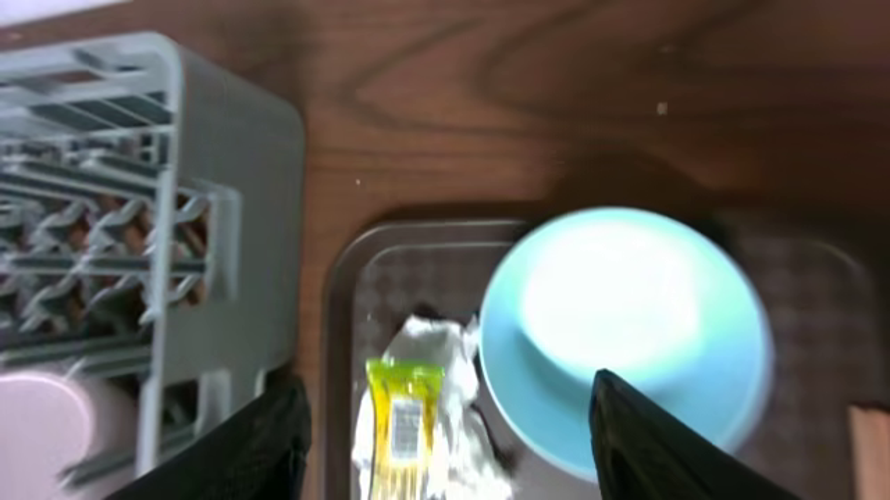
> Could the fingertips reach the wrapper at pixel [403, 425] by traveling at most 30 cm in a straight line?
yes
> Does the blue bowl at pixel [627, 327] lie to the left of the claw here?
no
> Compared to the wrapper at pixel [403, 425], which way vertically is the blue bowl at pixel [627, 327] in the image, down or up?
up
